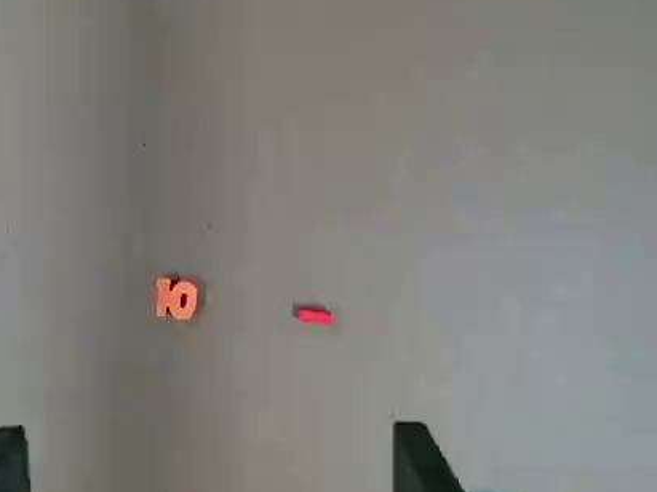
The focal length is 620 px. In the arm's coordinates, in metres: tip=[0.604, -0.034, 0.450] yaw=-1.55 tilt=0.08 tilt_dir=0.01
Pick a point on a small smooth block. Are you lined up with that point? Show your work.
Small smooth block: pixel (175, 294)
Where the gripper would land: (242, 248)
Error right in the picture: about -0.066 m
Error up in the picture: about -0.043 m
Picture right, in the arm's axes = (cos(yaw), sin(yaw)) = (cos(-1.55), sin(-1.55)) = (0.021, -1.000)
Picture up, in the arm's axes = (-sin(yaw), cos(yaw)) = (1.000, 0.021)
Move = error right * picture right + error up * picture up = -0.066 * (0.021, -1.000) + (-0.043) * (1.000, 0.021) = (-0.044, 0.065) m
New position = tip + move = (0.604, -0.034) + (-0.044, 0.065) = (0.560, 0.031) m
Distance to move = sqrt((-0.044)^2 + 0.065^2) = 0.078 m
Lined up (within 0.02 m)? 0.078 >= 0.02, so no
